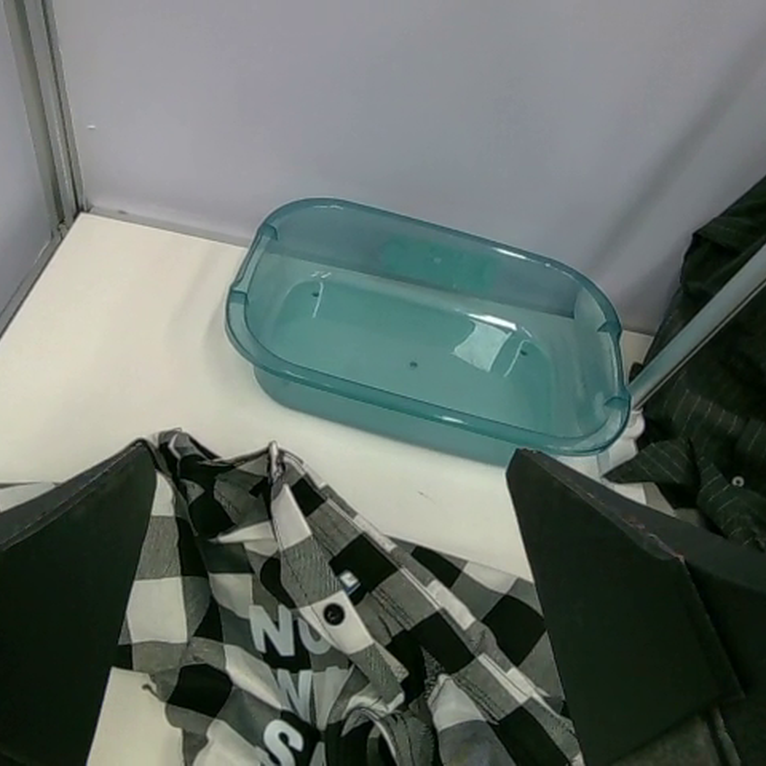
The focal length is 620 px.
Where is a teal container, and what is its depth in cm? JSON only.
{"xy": [423, 334], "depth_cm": 67.3}
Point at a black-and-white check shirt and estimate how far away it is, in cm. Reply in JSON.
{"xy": [296, 637], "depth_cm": 43.8}
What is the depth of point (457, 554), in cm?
51.9
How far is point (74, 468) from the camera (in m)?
0.503
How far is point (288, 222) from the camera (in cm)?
63.3
